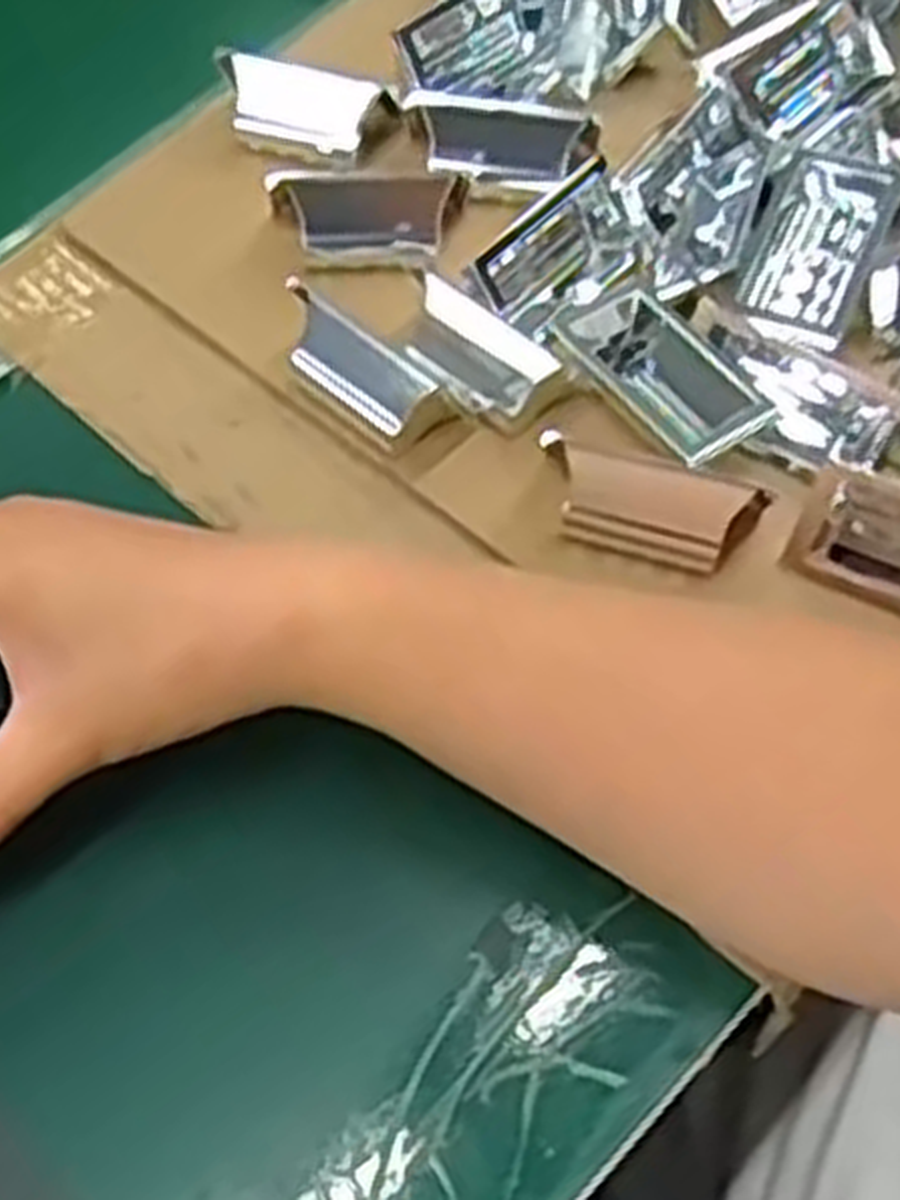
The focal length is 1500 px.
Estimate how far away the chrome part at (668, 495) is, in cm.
43.1
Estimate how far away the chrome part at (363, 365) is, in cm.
46.3
